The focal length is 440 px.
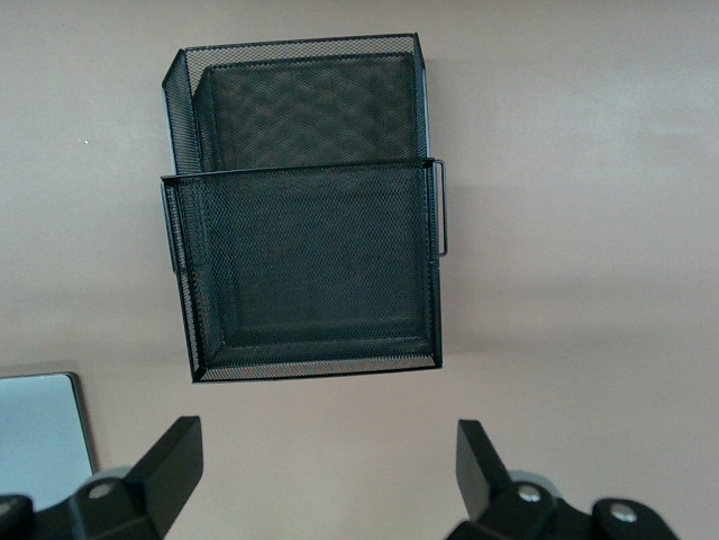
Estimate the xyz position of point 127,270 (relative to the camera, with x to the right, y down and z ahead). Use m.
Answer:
(-0.304, -0.002, 0.559)

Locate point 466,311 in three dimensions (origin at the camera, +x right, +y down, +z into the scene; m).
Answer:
(0.136, 0.051, 0.568)

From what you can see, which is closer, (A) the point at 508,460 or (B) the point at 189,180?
(B) the point at 189,180

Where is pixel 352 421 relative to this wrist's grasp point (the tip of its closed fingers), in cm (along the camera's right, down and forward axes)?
(-0.3, 14.5, 43.3)

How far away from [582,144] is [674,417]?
0.398m

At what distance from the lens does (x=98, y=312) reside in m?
0.569

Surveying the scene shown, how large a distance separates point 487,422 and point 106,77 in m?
0.655

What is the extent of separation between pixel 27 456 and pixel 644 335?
0.860 metres

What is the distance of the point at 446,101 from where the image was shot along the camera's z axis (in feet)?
1.709

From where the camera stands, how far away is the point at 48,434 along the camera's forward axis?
59.5 centimetres

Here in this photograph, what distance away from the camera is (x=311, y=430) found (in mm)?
599

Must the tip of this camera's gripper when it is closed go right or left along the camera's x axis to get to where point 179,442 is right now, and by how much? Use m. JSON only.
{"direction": "left", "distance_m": 0.044}

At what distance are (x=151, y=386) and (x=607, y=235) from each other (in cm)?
63.3

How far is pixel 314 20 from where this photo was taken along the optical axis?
0.505 meters

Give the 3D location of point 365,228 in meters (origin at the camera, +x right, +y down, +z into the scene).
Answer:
(0.004, -0.053, 0.537)

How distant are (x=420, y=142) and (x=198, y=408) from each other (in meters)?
0.454

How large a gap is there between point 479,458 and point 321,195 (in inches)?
17.42

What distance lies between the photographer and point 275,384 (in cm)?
58.7

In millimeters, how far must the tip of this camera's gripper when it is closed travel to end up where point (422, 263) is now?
357

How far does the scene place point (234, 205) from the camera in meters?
0.533

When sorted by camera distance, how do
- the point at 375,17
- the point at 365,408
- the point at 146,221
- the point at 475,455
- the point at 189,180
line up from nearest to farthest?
the point at 475,455, the point at 189,180, the point at 375,17, the point at 146,221, the point at 365,408

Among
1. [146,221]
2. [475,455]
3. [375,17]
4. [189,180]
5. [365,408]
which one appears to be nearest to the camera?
[475,455]

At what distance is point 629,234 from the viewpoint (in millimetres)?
549

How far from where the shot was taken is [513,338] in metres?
0.574

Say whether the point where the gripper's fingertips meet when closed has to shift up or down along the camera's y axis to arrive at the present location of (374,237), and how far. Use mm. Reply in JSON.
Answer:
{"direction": "up", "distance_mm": 102}

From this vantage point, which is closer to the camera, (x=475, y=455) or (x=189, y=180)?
(x=475, y=455)

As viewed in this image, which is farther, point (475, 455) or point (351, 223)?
point (351, 223)
